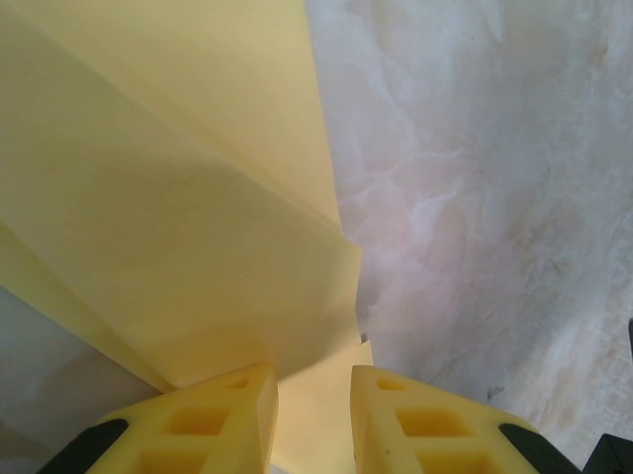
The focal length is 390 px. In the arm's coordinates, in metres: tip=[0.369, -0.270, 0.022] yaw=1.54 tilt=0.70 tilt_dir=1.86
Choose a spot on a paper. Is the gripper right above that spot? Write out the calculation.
Paper: at (313, 443)
Spot straight below the gripper: (301, 373)
Error right in the image: about 0.004 m
Error up in the image: about -0.025 m
Image right, in the arm's axes = (cos(yaw), sin(yaw)) = (cos(1.54), sin(1.54)) = (0.031, 1.000)
Image up, in the arm's axes = (-sin(yaw), cos(yaw)) = (-1.000, 0.031)
Move = error right * image right + error up * image up = 0.004 * (0.031, 1.000) + (-0.025) * (-1.000, 0.031) = (0.025, 0.003) m
Goal = tip + move = (0.369, -0.270) + (0.025, 0.003) = (0.394, -0.267) m
Distance to move = sqrt(0.025^2 + 0.003^2) = 0.025 m
Lined up (within 0.02 m)? 0.025 >= 0.02, so no
